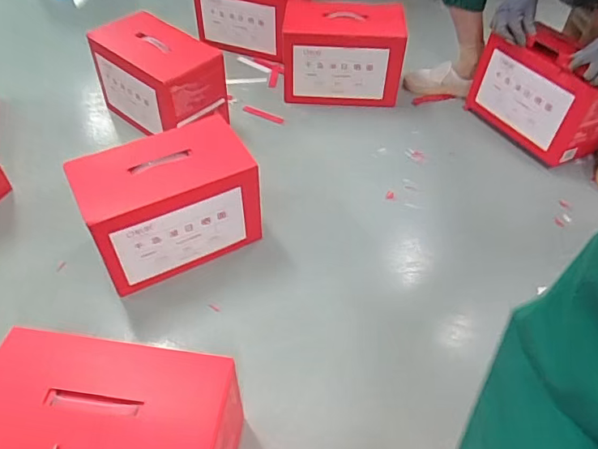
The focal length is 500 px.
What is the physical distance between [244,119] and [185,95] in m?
0.232

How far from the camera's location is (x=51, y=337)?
26.20 inches

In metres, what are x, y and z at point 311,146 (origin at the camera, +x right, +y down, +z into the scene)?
(0.032, -0.201, 1.295)

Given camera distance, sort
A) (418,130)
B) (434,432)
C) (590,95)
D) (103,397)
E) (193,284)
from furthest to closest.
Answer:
1. (418,130)
2. (590,95)
3. (193,284)
4. (434,432)
5. (103,397)

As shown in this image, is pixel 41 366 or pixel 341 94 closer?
pixel 41 366

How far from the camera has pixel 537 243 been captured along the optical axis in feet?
3.589

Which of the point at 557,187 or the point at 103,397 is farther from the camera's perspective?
the point at 557,187

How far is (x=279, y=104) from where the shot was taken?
4.738ft

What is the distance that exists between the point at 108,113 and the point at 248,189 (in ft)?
2.233

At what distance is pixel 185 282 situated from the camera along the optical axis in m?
0.977

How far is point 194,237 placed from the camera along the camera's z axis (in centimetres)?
95.2

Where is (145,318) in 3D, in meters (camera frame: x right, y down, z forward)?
(-0.287, 0.175, 0.942)

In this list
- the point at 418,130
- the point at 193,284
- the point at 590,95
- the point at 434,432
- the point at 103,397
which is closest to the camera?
the point at 103,397

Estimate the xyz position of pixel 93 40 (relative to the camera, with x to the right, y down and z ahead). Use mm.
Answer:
(-521, -465, 1278)

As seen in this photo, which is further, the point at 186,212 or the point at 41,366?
the point at 186,212

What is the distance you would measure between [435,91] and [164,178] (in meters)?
0.897

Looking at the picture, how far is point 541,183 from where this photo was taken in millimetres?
1198

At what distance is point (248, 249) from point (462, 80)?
825 mm

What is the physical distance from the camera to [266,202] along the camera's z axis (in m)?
1.096

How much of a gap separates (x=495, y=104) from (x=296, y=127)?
0.524 meters

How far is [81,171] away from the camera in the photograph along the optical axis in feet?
2.902

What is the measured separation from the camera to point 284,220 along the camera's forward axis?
1.077 meters

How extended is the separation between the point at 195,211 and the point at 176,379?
0.355m
